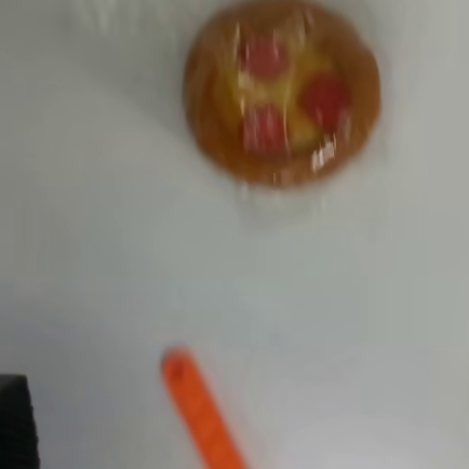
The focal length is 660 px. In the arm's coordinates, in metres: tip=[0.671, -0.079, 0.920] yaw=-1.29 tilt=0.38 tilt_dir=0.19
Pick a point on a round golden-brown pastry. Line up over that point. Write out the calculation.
Round golden-brown pastry: pixel (282, 85)
Spot straight below the gripper: (271, 321)
Gap right in the image ≈ 0.002 m
Gap up in the image ≈ 0.091 m
Image right, in the arm's axes = (cos(yaw), sin(yaw)) = (cos(-1.29), sin(-1.29)) = (0.277, -0.961)
Image up, in the arm's axes = (-sin(yaw), cos(yaw)) = (0.961, 0.277)
Move = gap right · image right + gap up · image up = 0.002 · (0.277, -0.961) + 0.091 · (0.961, 0.277) = (0.088, 0.023) m
Goal = tip + move = (0.671, -0.079) + (0.088, 0.023) = (0.759, -0.056) m
Distance to move = √(0.088² + 0.023²) = 0.091 m
Already lined up (within 0.02 m)? 0.091 ≥ 0.02, so no
